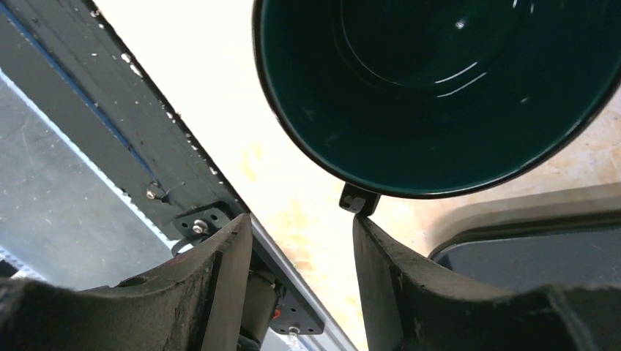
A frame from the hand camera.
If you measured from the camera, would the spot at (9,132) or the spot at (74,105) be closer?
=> spot at (74,105)
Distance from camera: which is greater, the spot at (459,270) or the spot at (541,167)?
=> spot at (459,270)
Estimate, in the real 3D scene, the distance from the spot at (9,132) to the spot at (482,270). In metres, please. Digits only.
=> 0.433
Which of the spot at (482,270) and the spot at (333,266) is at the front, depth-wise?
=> spot at (482,270)
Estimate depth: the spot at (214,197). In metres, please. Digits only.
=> 0.275
